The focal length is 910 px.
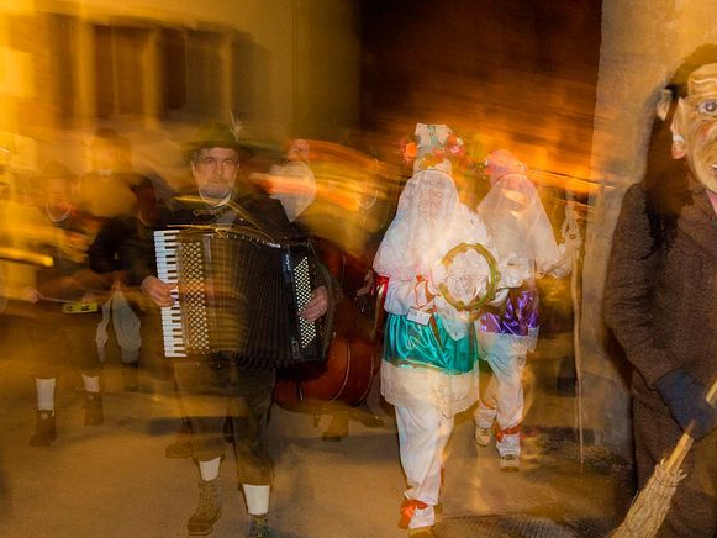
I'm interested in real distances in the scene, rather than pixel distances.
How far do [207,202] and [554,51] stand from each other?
398 cm

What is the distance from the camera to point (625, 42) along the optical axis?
5793 mm

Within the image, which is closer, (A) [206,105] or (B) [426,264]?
(B) [426,264]

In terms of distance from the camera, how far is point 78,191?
250 inches

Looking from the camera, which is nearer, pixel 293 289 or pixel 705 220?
pixel 705 220

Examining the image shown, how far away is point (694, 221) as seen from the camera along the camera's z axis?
3659 mm

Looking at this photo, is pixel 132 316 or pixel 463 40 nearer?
pixel 132 316

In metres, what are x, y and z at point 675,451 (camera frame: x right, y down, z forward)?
(1.25, 0.72, 3.62)

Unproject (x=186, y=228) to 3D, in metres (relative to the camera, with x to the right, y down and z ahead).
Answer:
(-0.84, -0.20, 4.38)

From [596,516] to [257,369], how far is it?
223cm

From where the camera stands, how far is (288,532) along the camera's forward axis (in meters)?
5.03

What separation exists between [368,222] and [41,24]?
635cm

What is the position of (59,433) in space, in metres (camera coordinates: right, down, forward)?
(-2.14, 1.18, 6.38)

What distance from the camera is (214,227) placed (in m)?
4.38

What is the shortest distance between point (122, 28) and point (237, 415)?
9134mm

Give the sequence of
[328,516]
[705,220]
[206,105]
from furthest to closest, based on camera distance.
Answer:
[206,105] → [328,516] → [705,220]

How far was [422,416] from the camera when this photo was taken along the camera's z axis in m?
4.74

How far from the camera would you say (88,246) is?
5.95 m

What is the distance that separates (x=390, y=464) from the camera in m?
5.98

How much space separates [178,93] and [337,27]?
3.42 meters

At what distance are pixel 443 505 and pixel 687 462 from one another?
76.2 inches

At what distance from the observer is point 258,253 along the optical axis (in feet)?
14.4

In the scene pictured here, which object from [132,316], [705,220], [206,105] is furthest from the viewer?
[206,105]
